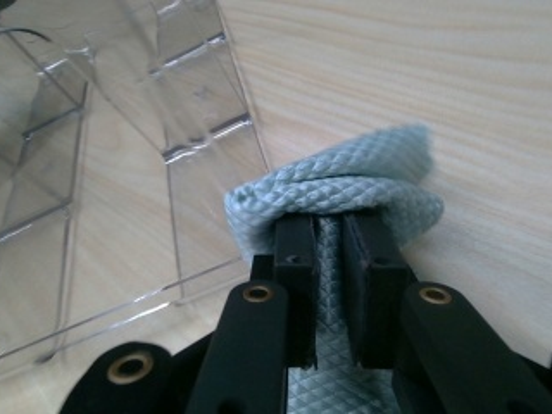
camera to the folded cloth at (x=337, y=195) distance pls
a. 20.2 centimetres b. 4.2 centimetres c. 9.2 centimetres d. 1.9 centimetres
c. 9.2 centimetres
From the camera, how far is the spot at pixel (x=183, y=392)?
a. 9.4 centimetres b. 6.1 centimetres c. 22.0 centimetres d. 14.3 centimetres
b. 6.1 centimetres
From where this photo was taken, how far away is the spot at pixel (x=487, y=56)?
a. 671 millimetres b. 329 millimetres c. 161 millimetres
c. 161 millimetres
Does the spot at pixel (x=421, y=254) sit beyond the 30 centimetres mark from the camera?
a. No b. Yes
a. No
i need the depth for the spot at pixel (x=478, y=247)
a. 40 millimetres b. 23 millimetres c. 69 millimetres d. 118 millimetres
d. 118 millimetres
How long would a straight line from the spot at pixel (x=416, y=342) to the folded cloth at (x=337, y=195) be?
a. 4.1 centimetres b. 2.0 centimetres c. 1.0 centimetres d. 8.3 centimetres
a. 4.1 centimetres
